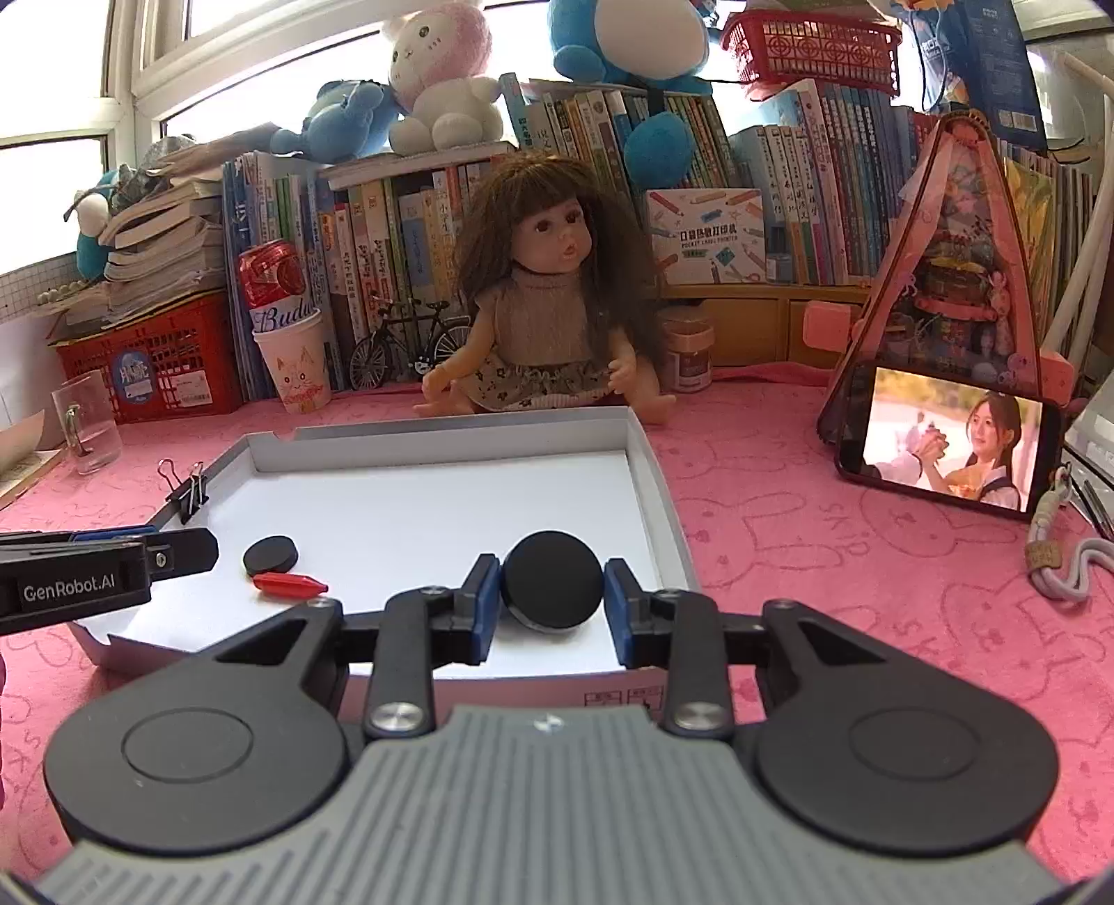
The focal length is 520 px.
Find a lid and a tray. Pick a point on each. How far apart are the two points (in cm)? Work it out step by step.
Lid: at (552, 582), depth ≈ 13.7 cm
Tray: at (647, 463), depth ≈ 29.4 cm
Gap in the image plane ≈ 6.1 cm
Depth gap = 29.4 - 13.7 = 15.7 cm
Total distance = sqrt(gap in the image plane^2 + depth gap^2) = sqrt(6.1^2 + 15.7^2) = 16.8 cm
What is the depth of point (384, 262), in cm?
53.1
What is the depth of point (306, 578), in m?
0.234
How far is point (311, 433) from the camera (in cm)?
36.8
